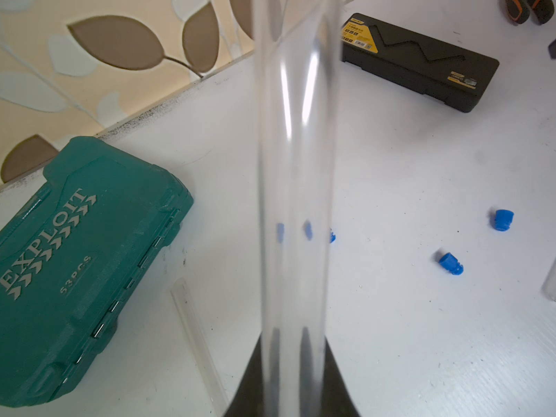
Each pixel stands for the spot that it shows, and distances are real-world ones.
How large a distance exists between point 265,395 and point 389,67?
42.5cm

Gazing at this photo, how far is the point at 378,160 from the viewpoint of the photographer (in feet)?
1.021

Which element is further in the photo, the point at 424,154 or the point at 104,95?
the point at 104,95

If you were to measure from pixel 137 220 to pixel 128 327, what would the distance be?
11.5 centimetres

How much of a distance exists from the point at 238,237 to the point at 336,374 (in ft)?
0.800

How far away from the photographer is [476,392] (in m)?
0.202

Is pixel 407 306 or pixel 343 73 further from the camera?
pixel 343 73

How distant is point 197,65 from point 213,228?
306 mm

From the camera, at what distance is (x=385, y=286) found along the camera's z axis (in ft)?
0.816

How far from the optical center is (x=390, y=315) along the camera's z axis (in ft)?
0.779

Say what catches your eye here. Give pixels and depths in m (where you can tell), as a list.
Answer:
- clear test tube [296,163]
- green case [85,271]: 0.251 m

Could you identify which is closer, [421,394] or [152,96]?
[421,394]

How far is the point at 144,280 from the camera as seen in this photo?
11.62 inches

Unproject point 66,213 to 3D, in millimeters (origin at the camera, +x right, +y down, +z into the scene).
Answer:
(-243, 5, 285)

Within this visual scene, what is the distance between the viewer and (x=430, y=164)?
297 mm

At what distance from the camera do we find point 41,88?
0.358 m

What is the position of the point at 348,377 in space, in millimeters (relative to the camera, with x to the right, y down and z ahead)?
(70, 155, 224)

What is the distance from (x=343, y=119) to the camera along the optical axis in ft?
1.144
